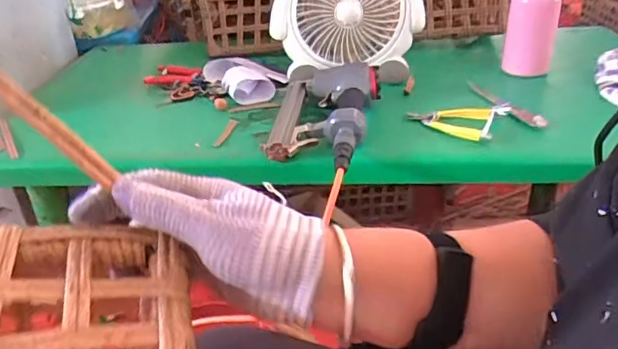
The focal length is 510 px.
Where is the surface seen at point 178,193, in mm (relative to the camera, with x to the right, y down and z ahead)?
(-74, 10, 285)

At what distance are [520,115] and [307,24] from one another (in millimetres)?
379

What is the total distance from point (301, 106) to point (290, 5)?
0.170m

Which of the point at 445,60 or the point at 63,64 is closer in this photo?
the point at 445,60

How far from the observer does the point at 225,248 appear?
0.267 meters

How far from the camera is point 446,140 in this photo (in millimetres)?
727

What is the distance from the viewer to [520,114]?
74.1cm

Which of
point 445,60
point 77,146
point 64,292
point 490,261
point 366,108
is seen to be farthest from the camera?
point 445,60

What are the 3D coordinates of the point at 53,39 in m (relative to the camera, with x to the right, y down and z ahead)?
(-0.569, -0.301, 1.103)

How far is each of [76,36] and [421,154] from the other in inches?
36.61

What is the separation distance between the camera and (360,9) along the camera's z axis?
811mm

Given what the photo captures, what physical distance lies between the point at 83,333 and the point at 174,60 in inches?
36.49

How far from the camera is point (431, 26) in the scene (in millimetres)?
976

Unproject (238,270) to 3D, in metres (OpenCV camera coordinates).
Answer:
(-0.037, 0.050, 0.267)

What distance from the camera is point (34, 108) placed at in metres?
0.263

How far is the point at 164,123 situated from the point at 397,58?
40.7cm

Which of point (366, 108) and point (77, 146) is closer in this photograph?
point (77, 146)

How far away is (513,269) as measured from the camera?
0.311m

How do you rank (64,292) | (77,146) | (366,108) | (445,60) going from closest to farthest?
(64,292) → (77,146) → (366,108) → (445,60)

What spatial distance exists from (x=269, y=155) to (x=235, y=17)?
0.464m

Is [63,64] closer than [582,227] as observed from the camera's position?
No

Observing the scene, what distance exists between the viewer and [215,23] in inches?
41.81

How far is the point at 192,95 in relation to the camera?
35.60 inches
